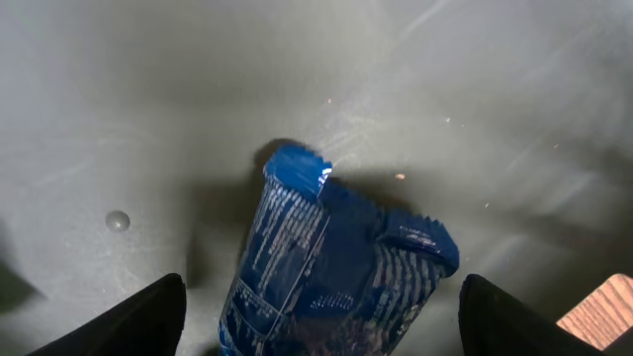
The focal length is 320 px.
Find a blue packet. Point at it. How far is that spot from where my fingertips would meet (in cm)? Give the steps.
Where the fingertips would meet: at (315, 292), depth ≈ 9.5 cm
Blue packet: at (348, 260), depth ≈ 8.4 cm
Forward = object depth - fingertip depth = 8.4 - 9.5 = -1.1 cm
Right of the fingertips ≈ 0.9 cm
Down from the fingertips ≈ -1.3 cm
Total distance = sqrt(forward^2 + right^2 + down^2) = sqrt((-1.1)^2 + 0.9^2 + (-1.3)^2) = 1.9 cm
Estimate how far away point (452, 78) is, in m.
0.101
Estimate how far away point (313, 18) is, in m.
0.094
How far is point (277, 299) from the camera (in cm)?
8.5
